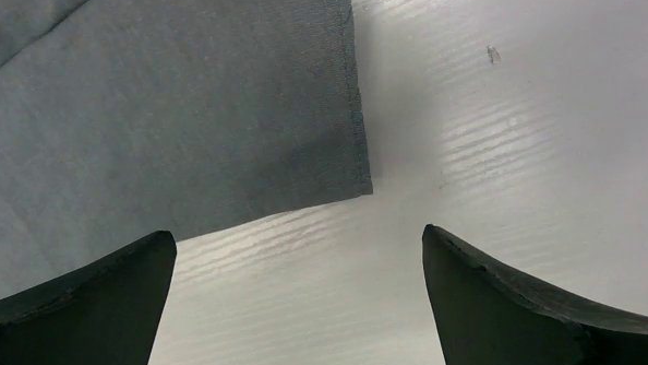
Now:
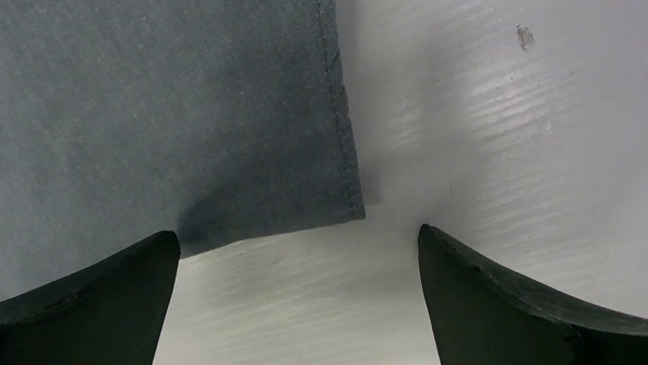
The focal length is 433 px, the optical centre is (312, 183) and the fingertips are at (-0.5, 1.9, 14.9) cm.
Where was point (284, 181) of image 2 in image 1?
[310, 164]
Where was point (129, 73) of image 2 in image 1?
[195, 79]
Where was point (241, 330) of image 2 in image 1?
[267, 295]
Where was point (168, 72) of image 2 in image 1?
[225, 78]
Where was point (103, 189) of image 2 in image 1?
[164, 171]
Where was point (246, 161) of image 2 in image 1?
[280, 148]
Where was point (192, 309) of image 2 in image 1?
[228, 276]
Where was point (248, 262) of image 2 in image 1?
[274, 235]
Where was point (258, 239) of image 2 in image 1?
[286, 213]
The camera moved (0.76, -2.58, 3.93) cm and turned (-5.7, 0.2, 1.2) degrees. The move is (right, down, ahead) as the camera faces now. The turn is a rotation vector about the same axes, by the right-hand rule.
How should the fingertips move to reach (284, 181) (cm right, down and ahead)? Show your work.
Match in image 1: (310, 164)
Lens distortion: small
Without the rotation = (310, 164) rotated by (5.7, -0.2, -1.2) degrees = (308, 121)
Parallax in y = 121 - 181 = -60 px
Pixels from centre = 121 - 183 = -62 px
Depth = (focal length * move down - pixels from centre * move ahead) / parallax = (433 * (-2.58) - (-62) * 3.93) / (-60) = (-1117.14 - (-243.66)) / (-60) = -873.48 / (-60) = 14.6 cm
Right of the camera = (x - centre x) * depth / focal length = (284 - 312) * 14.6 / 433 = -0.9 cm
Down from the camera = (y - centre y) * depth / focal length = (181 - 183) * 14.6 / 433 = -0.1 cm
From the fingertips = (right, down, depth) - fingertips = (-0.9, -0.1, 14.6) - (-0.5, 1.9, 14.9) = (-0.4, -2.0, -0.3) cm
Would closing now pinch that exact spot? maybe
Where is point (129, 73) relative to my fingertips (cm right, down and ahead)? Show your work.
Match in image 1: (195, 79)
Lens distortion: small
Without the rotation = (195, 79) rotated by (5.7, -0.2, -1.2) degrees = (187, 35)
Parallax in x = 187 - 129 = 58 px
Pixels from centre = 187 - 312 = -125 px
Depth = (focal length * move right - pixels from centre * move ahead) / parallax = (433 * 0.76 - (-125) * 3.93) / 58 = (329.08 - (-491.25)) / 58 = 820.33 / 58 = 14.1 cm
Right of the camera = (x - centre x) * depth / focal length = (129 - 312) * 14.1 / 433 = -6.0 cm
Down from the camera = (y - centre y) * depth / focal length = (73 - 183) * 14.1 / 433 = -3.6 cm
From the fingertips = (right, down, depth) - fingertips = (-6.0, -3.6, 14.1) - (-0.5, 1.9, 14.9) = (-5.5, -5.5, -0.8) cm
Would closing now pinch that exact spot? no
